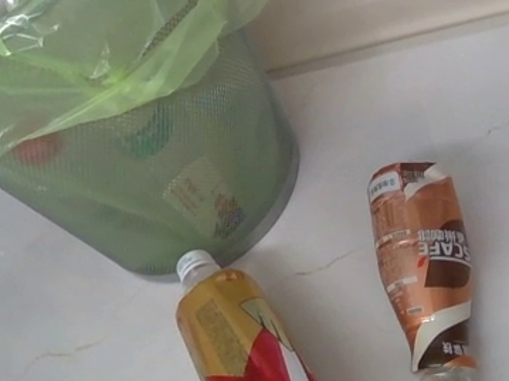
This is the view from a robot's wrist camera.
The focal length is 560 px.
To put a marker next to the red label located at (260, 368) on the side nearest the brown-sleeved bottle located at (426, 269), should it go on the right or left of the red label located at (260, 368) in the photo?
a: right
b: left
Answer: a
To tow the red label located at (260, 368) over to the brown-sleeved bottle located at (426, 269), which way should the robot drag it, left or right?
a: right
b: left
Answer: a
